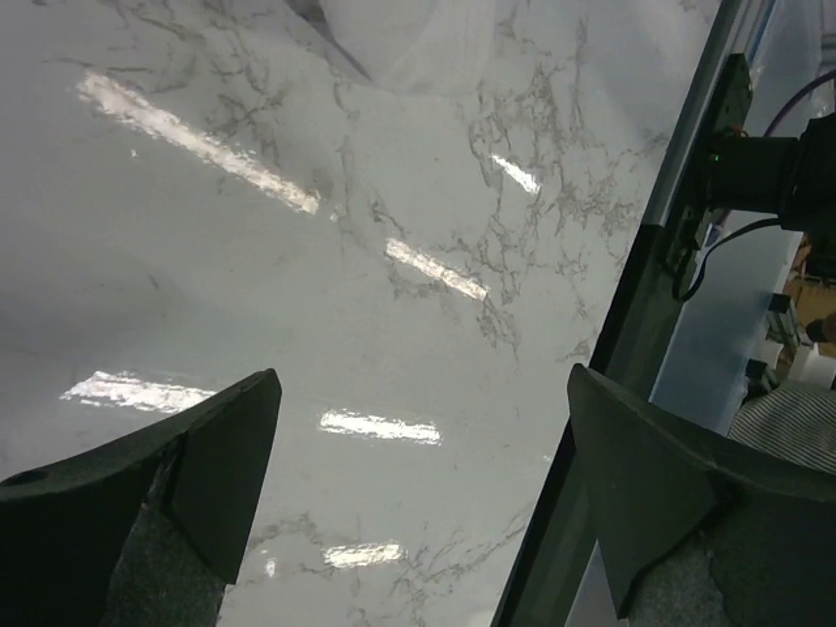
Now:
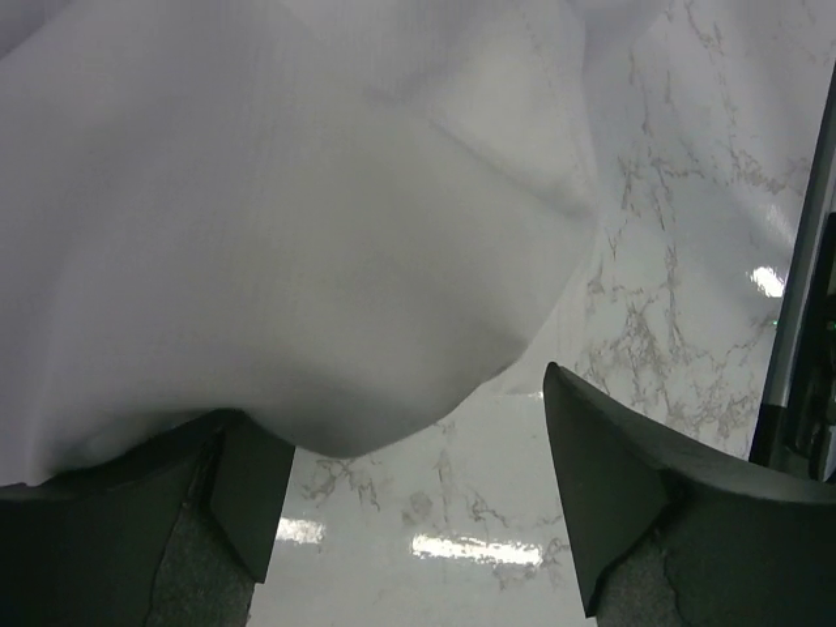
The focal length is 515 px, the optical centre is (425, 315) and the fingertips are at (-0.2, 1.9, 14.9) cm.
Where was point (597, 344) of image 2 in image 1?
[503, 90]
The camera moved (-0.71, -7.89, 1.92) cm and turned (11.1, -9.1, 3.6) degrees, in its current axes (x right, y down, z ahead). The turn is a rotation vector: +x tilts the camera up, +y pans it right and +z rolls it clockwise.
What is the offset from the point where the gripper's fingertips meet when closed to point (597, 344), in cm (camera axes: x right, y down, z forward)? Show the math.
In image 1: (503, 90)
Lens distortion: small
Without the rotation = (503, 90) rotated by (-11.1, 9.1, -3.6) degrees = (571, 189)
Disparity in y = 189 − 344 = -155 px
Pixels from centre = 189 − 315 = -126 px
Depth = (focal length × move down − pixels from centre × move ahead) / disparity = (515 × (-7.89) − (-126) × 1.92) / (-155) = (-4063.35 − (-241.92)) / (-155) = -3821.43 / (-155) = 24.7 cm
Right of the camera = (x − centre x) × depth / focal length = (597 − 425) × 24.7 / 515 = 8.2 cm
Down from the camera = (y − centre y) × depth / focal length = (344 − 315) × 24.7 / 515 = 1.4 cm
Offset = (right, down, depth) − fingertips = (8.2, 1.4, 24.7) − (-0.2, 1.9, 14.9) = (8.4, -0.5, 9.8) cm
Between the fingers? no
